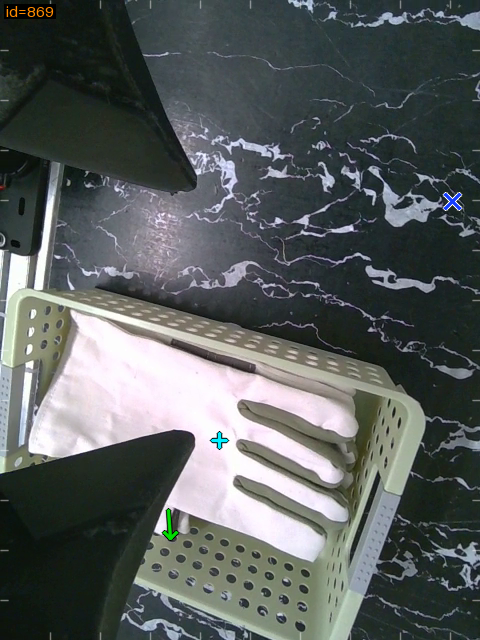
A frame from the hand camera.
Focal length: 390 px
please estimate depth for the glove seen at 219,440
~0.316 meters
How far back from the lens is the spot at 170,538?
~0.346 meters
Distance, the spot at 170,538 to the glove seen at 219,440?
~0.112 meters
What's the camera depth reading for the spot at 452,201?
~0.281 meters
